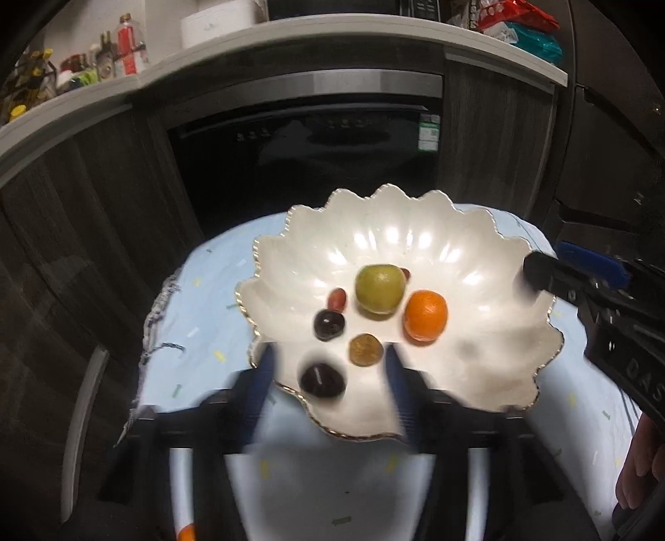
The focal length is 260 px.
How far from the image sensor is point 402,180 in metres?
0.510

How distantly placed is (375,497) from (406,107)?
22.19 inches

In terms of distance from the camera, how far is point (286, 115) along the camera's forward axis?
40.8 centimetres

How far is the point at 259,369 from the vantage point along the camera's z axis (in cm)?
9.7

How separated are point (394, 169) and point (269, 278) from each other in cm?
40.6

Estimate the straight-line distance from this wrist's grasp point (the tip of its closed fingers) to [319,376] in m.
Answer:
0.027

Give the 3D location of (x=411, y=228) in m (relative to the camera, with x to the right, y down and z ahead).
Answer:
(0.098, -0.065, 0.289)

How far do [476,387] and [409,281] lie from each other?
0.425ft

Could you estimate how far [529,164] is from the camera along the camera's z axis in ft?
1.435

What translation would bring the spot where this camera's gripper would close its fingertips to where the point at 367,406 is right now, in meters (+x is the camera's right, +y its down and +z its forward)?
(0.028, 0.054, 0.037)

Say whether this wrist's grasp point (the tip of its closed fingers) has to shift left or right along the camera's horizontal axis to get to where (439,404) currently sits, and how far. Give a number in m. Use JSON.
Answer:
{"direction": "right", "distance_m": 0.037}

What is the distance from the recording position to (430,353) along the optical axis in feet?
0.667

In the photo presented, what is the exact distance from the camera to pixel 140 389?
0.187m

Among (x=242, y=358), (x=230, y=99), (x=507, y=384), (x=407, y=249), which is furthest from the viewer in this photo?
(x=230, y=99)

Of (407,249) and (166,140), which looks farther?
(166,140)

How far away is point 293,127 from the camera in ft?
1.403

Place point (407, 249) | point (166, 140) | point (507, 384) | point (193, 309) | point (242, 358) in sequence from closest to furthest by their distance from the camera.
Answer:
point (507, 384) < point (242, 358) < point (193, 309) < point (407, 249) < point (166, 140)

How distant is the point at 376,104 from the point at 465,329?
1.381 ft

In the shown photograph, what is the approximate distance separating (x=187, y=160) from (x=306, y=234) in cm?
41.0

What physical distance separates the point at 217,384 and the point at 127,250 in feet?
1.202

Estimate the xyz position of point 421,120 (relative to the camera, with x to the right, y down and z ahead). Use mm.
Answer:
(181, -319, 407)

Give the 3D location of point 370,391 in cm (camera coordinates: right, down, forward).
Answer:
(3.2, 8.3, 18.2)

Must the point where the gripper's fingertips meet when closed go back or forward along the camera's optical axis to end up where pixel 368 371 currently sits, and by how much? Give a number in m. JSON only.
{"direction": "forward", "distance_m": 0.067}

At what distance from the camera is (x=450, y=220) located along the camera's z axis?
0.269m

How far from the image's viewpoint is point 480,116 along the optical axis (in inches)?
14.94

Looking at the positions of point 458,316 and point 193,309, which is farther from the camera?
point 193,309
